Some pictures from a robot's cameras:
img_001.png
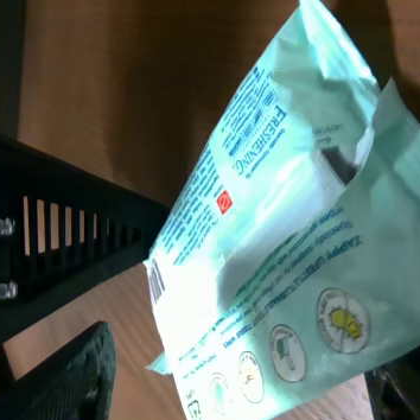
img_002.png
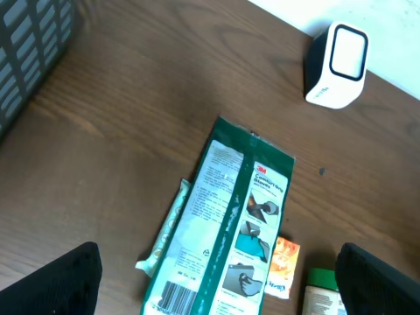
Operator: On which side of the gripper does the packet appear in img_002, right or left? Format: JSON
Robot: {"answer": "left"}
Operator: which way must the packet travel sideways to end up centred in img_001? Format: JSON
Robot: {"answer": "left"}
